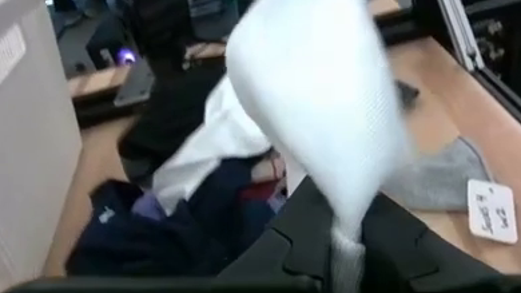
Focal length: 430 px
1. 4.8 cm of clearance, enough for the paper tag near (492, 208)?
Yes.
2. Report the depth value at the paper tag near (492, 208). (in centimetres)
Approximately 32.6 cm.
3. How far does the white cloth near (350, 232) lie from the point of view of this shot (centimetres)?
Approximately 8.5 cm.
